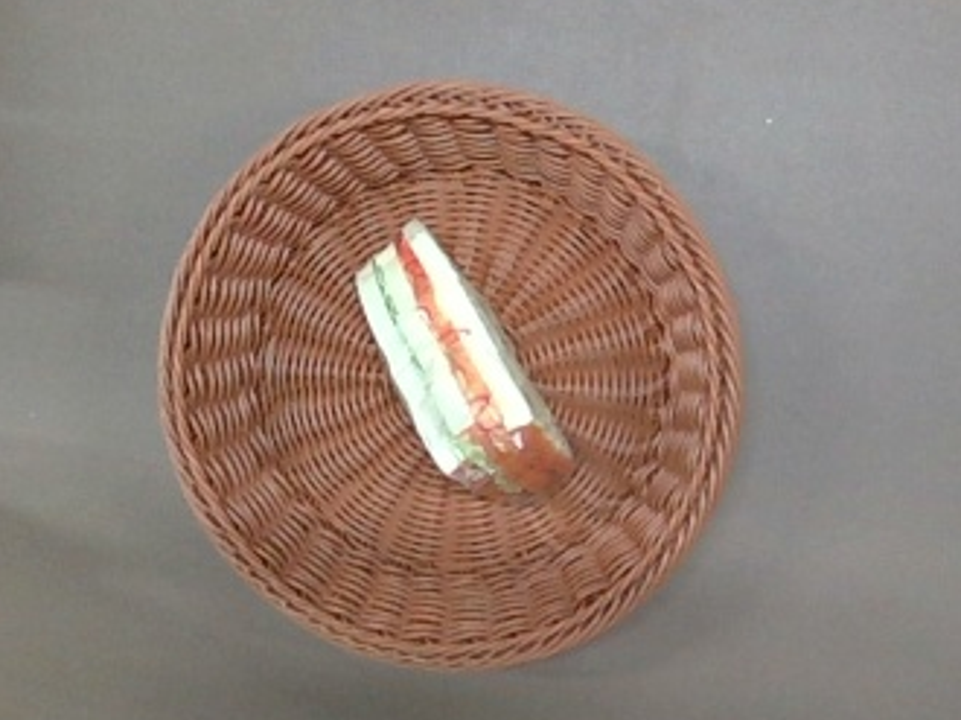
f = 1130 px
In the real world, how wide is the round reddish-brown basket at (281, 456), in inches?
My estimate is 11.4 in.
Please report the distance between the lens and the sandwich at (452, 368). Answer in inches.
20.1 in from the camera.
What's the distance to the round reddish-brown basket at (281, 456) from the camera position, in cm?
About 61.2 cm.
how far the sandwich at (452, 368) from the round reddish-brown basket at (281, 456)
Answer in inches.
About 6.0 in.
